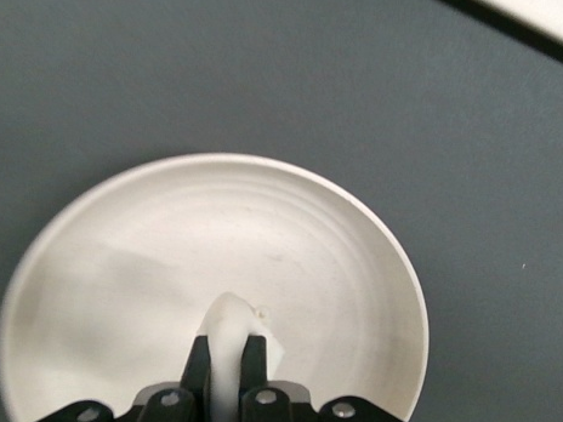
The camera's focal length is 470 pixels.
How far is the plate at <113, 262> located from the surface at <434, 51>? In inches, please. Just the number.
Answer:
7.0
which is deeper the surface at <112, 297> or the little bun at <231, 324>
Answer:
surface at <112, 297>
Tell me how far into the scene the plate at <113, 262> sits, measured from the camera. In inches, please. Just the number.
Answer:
8.3
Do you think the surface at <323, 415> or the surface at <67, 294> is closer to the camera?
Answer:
surface at <323, 415>
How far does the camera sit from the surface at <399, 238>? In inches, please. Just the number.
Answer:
9.4
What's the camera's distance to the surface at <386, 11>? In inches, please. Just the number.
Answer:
8.4
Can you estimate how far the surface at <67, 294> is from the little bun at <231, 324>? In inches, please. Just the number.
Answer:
3.4
